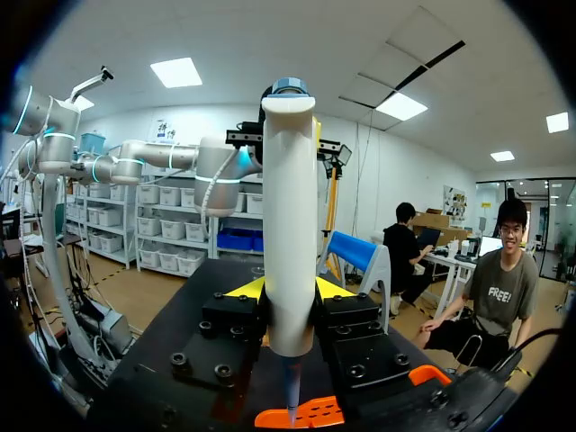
Q: Need the farther of the point at [446, 171] and the point at [420, 301] from the camera.
(a) the point at [446, 171]
(b) the point at [420, 301]
A: (a)
Q: So how far away from us is the point at [144, 290] in this picture?
(a) 90cm
(b) 154cm
A: (b)
Q: Which is closer to the camera if you compare the point at [359, 208] and the point at [149, 236]?
(a) the point at [359, 208]
(b) the point at [149, 236]
A: (b)
